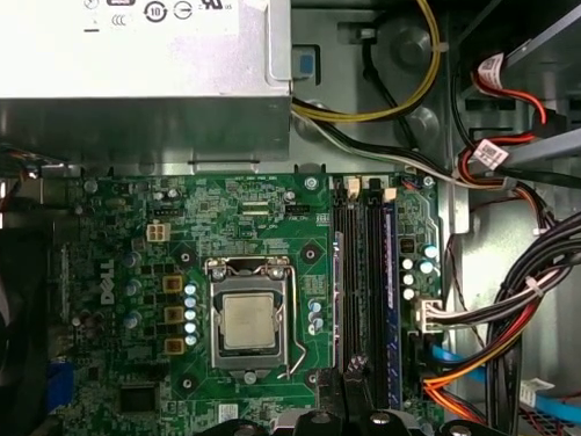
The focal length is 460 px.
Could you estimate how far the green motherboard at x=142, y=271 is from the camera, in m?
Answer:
Approximately 0.279 meters.
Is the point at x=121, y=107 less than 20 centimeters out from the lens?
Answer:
yes
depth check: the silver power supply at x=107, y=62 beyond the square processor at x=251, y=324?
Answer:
no
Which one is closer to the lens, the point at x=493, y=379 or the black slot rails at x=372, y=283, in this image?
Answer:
Looks like the point at x=493, y=379.
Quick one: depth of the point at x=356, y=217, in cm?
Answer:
Close to 27.6 centimeters.
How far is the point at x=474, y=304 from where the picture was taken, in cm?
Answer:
Around 29.4 centimeters.
